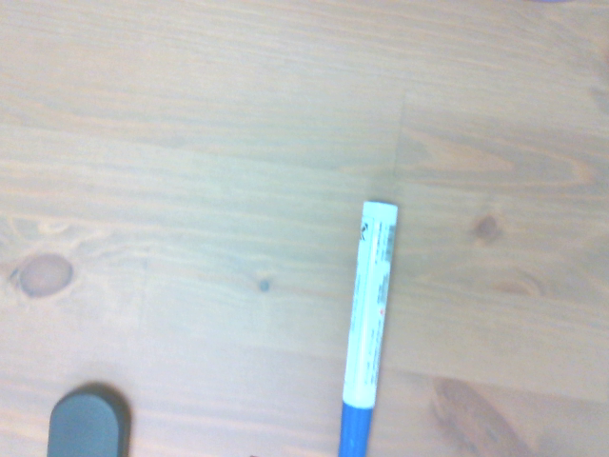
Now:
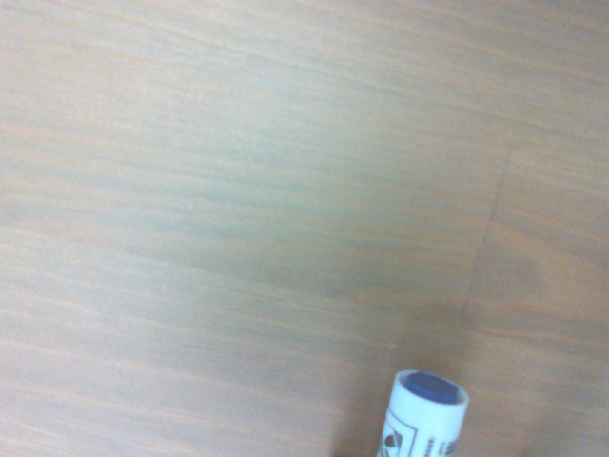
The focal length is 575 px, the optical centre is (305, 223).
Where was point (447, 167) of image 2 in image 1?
[377, 103]
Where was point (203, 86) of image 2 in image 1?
[262, 76]
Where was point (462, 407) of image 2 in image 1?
[395, 207]
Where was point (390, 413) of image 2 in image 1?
[361, 215]
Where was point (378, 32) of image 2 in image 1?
[339, 45]
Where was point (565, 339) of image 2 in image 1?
[444, 181]
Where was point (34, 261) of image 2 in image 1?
[187, 166]
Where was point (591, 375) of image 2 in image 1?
[459, 198]
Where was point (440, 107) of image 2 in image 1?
[371, 75]
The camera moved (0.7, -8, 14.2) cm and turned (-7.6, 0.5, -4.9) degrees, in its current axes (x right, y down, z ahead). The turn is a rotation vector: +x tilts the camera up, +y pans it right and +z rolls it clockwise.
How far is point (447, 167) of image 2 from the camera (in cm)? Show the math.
Same point in image 1: (377, 103)
Lens distortion: small
Without the rotation = (377, 103) rotated by (7.6, -0.5, 4.9) degrees = (388, 28)
Disparity in y = 28 - 167 = -139 px
Pixels from centre = 28 - 223 = -195 px
Depth = (focal length * move down - pixels from centre * move ahead) / disparity = (575 * (-8) - (-195) * 14.2) / (-139) = (-4600 - (-2769)) / (-139) = -1831 / (-139) = 13.2 cm
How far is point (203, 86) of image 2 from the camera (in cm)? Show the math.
Same point in image 1: (262, 76)
Lens distortion: small
Without the rotation = (262, 76) rotated by (7.6, -0.5, 4.9) degrees = (272, -12)
Disparity in y = -12 - 86 = -98 px
Pixels from centre = -12 - 223 = -235 px
Depth = (focal length * move down - pixels from centre * move ahead) / disparity = (575 * (-8) - (-235) * 14.2) / (-98) = (-4600 - (-3337)) / (-98) = -1263 / (-98) = 12.9 cm
